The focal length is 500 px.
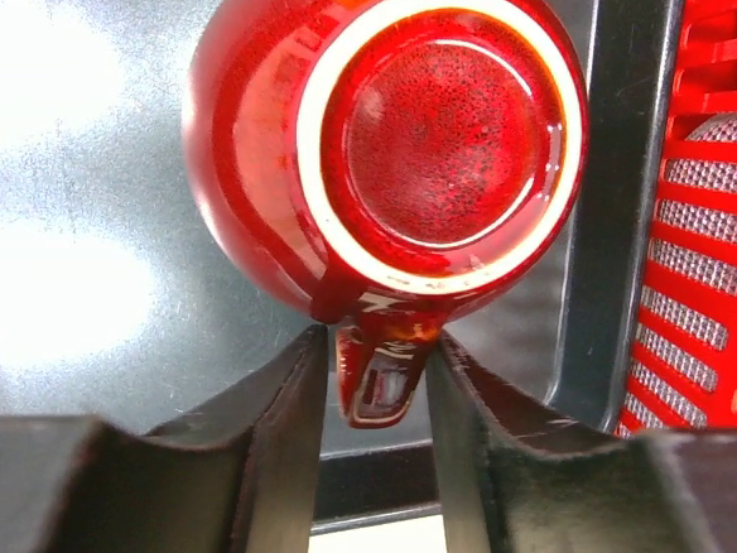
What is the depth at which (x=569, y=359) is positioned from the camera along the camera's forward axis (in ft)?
0.664

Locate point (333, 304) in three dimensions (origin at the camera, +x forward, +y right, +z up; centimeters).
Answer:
(10.8, -0.7, -0.6)

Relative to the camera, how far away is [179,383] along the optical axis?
17.7cm

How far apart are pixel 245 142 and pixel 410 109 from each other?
0.031m

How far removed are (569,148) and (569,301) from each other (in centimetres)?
11.3

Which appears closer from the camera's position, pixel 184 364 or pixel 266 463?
pixel 266 463

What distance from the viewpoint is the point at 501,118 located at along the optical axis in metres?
0.093

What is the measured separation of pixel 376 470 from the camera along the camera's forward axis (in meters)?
0.197

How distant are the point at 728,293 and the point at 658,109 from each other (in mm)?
64

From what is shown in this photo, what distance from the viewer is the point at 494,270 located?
100 millimetres

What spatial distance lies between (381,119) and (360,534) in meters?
0.187

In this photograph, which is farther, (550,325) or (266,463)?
(550,325)

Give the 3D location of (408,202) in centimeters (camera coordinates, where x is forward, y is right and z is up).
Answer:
(9.5, 0.8, 1.4)

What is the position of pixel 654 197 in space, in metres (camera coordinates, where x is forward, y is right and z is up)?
(0.170, 0.100, 0.028)

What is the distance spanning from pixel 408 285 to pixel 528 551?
0.054 meters

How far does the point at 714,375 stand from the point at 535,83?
0.375 feet

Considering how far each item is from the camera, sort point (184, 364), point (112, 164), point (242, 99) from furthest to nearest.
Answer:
point (184, 364), point (112, 164), point (242, 99)

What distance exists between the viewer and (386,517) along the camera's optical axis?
0.600ft

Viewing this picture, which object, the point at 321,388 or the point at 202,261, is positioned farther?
the point at 202,261

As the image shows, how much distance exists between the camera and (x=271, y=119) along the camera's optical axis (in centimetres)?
9.0

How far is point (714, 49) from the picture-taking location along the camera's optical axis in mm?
147

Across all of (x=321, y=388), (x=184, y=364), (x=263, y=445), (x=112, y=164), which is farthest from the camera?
(x=184, y=364)

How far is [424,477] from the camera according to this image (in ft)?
0.644
